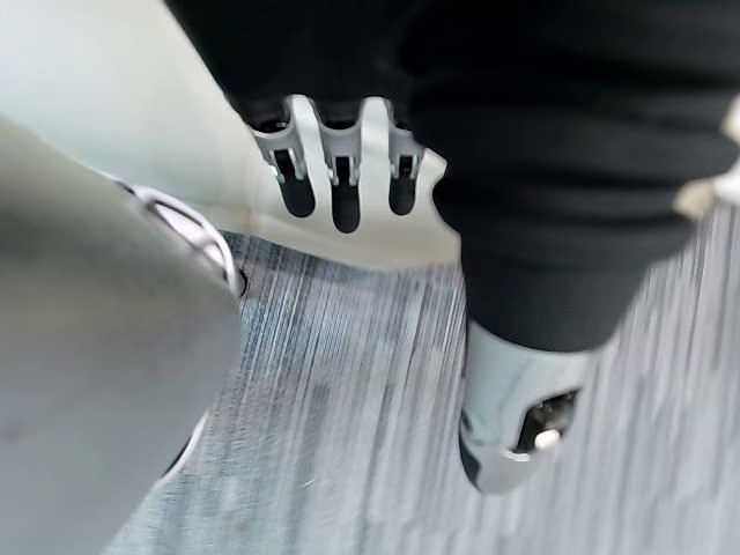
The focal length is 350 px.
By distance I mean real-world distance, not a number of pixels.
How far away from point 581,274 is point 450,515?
2.200 ft

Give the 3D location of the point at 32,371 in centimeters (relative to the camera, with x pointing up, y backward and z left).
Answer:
(-2.6, -10.9, 10.9)

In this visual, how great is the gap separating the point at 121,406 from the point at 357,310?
43.5cm

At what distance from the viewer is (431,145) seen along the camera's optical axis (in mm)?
79

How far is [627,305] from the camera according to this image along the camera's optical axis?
0.275ft

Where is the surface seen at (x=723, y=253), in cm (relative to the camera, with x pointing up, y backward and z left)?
(9.5, -97.6, -96.2)

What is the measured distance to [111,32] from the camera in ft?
0.75

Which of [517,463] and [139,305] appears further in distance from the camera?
[139,305]

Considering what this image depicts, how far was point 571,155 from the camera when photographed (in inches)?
2.54

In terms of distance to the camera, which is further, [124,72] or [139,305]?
[124,72]

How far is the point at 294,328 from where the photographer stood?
0.54 metres

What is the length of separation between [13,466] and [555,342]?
164 mm

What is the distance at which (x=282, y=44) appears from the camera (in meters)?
0.09

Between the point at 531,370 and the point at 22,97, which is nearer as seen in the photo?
the point at 531,370

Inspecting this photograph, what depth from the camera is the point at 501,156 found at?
69mm

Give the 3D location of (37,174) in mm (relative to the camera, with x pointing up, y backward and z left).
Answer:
(41, -126, 125)

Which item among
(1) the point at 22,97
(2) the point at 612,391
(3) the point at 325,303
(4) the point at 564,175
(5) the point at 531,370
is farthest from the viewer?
(2) the point at 612,391

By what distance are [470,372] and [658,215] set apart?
61 millimetres

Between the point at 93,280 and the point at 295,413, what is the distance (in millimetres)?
443

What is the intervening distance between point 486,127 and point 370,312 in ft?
1.72

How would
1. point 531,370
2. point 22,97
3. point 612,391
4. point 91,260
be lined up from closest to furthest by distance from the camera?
1. point 531,370
2. point 91,260
3. point 22,97
4. point 612,391

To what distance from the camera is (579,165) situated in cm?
6.5

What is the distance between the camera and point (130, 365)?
5.88 inches
